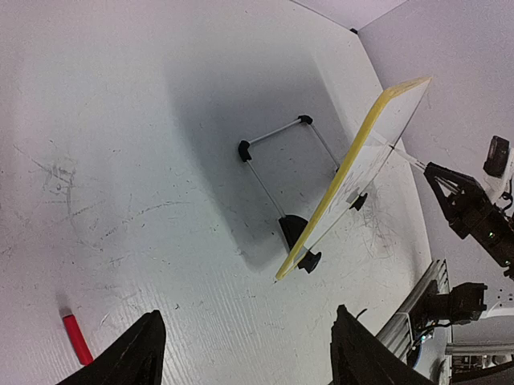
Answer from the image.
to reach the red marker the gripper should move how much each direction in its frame Left: 13.7 centimeters, down: 8.9 centimeters, forward: 3.4 centimeters
